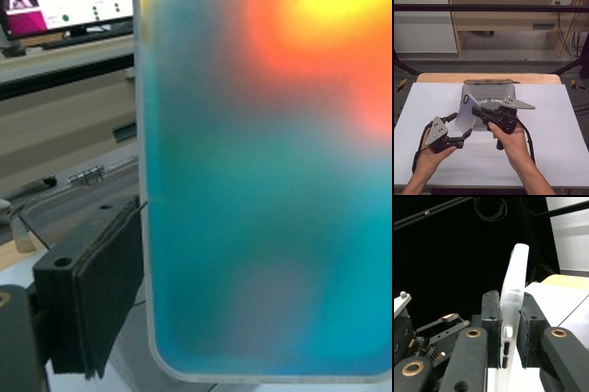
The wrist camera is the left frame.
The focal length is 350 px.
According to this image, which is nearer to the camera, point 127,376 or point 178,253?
point 178,253

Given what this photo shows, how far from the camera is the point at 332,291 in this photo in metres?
0.08

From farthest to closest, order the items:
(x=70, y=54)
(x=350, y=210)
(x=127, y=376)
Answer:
(x=70, y=54)
(x=127, y=376)
(x=350, y=210)

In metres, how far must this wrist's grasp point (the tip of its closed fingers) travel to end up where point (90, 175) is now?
0.23

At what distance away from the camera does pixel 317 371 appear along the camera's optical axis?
8.7cm

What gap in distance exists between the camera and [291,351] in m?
0.09

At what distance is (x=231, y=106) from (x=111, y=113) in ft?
4.85

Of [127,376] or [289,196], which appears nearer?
[289,196]

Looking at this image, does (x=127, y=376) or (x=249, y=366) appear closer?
(x=249, y=366)

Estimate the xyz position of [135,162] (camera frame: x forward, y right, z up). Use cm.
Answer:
(33.5, -5.5, 3.1)

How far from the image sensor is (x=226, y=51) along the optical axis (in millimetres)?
82

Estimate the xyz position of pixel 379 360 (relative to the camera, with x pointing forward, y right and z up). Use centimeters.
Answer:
(8.4, 4.6, -4.1)

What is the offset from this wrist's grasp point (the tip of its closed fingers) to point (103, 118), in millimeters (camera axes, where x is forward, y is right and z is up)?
(1361, -389, 319)

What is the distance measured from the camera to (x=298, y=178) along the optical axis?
0.271 ft

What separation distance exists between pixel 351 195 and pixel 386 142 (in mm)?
14

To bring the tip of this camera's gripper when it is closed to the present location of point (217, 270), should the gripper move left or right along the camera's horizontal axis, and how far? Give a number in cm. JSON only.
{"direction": "left", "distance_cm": 1.8}

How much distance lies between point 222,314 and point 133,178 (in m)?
0.26

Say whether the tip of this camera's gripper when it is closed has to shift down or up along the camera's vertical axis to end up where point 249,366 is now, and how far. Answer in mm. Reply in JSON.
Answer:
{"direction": "down", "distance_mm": 38}

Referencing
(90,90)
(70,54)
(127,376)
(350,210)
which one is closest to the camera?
(350,210)

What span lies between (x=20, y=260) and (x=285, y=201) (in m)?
0.38

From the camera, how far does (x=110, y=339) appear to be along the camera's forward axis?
78 mm

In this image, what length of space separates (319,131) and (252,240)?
0.101 feet

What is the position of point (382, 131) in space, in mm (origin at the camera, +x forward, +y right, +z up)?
(77, 43, 15)

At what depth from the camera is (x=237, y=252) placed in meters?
0.09

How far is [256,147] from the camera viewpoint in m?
0.08

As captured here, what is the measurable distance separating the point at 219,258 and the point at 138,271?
0.070 ft

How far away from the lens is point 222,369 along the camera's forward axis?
0.301 ft
